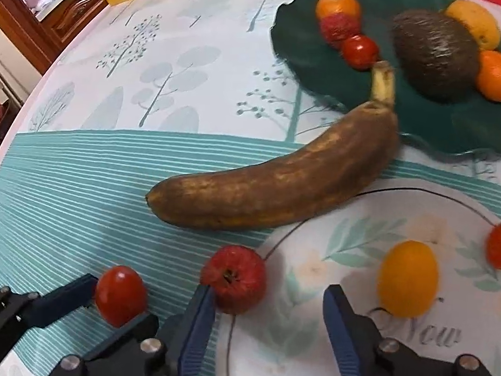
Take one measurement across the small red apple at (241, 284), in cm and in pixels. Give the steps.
Actual size ≈ 3.2 cm
Edge pixels: (216, 251), (256, 304)
Size in pixels = √((256 - 216)² + (304 - 251)²) = 66 px
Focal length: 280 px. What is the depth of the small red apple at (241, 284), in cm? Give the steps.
Distance from the camera = focal length × actual size / size in pixels = 280 × 3.2 / 66 = 13.6 cm
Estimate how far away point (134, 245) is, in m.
0.172
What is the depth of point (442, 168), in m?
0.155
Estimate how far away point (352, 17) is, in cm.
17.7
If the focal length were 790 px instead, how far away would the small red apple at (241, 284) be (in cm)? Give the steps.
Distance from the camera = focal length × actual size / size in pixels = 790 × 3.2 / 66 = 38.3 cm
